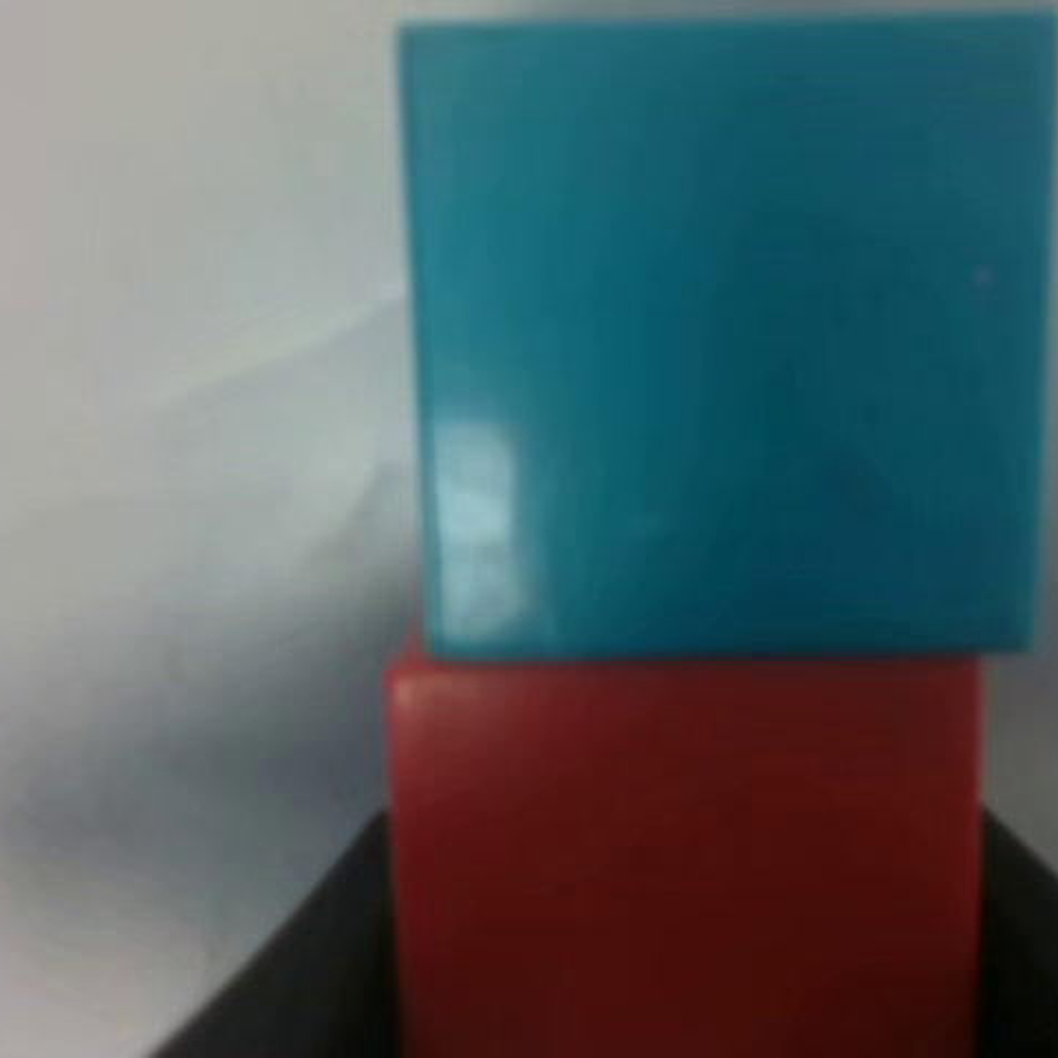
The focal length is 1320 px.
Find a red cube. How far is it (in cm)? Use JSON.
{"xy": [677, 860], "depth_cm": 9.4}
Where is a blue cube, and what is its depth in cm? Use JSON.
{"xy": [730, 258], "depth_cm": 8.3}
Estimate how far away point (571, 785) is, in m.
0.093
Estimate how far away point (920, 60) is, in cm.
8.2
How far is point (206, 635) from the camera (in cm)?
12.2
